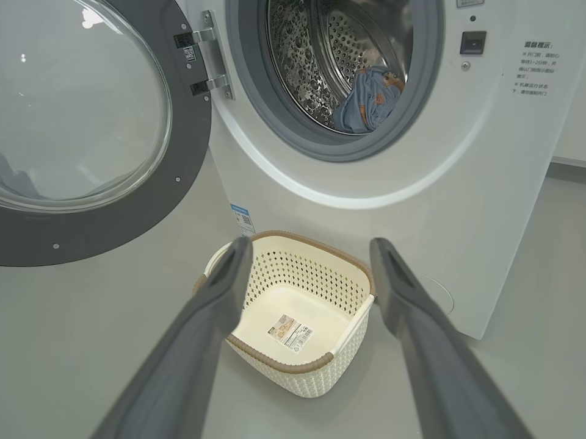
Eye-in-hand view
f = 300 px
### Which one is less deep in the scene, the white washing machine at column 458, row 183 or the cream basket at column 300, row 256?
white washing machine

